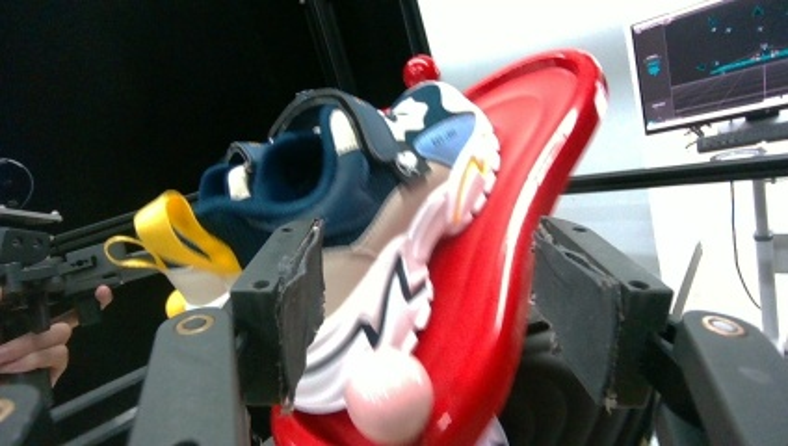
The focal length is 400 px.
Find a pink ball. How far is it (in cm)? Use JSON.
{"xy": [389, 394], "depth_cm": 13.3}
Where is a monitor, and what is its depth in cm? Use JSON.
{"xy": [707, 60], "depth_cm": 120.8}
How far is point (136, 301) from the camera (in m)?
1.051
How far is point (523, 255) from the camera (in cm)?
18.3
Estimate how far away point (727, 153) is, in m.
1.107
